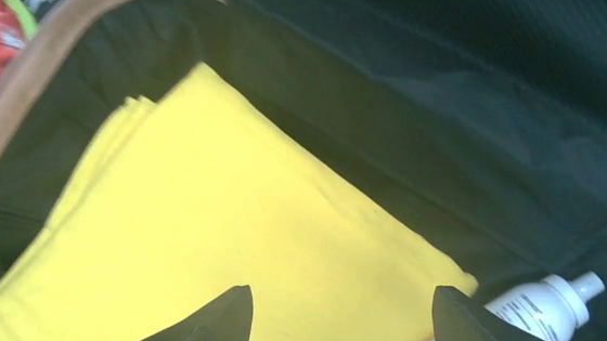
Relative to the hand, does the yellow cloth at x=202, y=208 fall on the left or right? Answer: left
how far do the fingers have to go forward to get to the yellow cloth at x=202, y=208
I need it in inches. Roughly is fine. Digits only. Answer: 5
